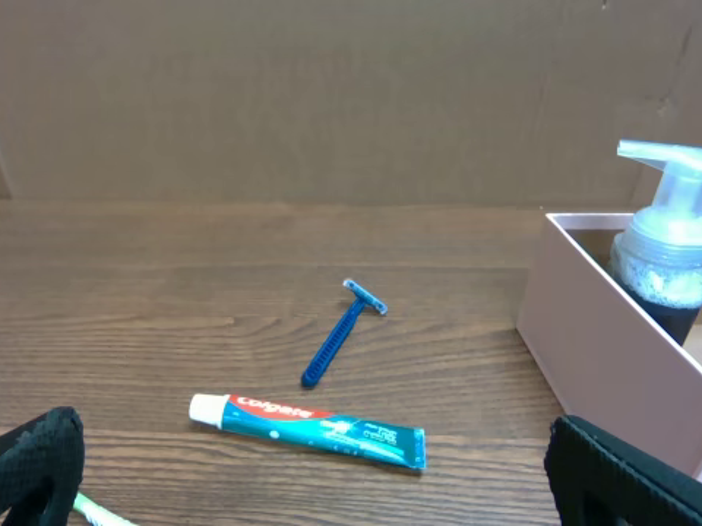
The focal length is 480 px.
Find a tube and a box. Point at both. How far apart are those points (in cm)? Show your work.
Tube: pixel (338, 433), depth ≈ 27.9 cm
Box: pixel (689, 401), depth ≈ 20.4 cm
Offset in the image plane ≈ 15.5 cm
Depth offset = 27.9 - 20.4 = 7.5 cm
Distance = sqrt(offset in the image plane^2 + depth offset^2) = sqrt(15.5^2 + 7.5^2) = 17.2 cm
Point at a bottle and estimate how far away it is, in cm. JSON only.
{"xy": [660, 250], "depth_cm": 26.2}
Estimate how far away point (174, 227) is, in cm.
55.4
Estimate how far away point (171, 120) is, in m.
0.567
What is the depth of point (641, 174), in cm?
58.5
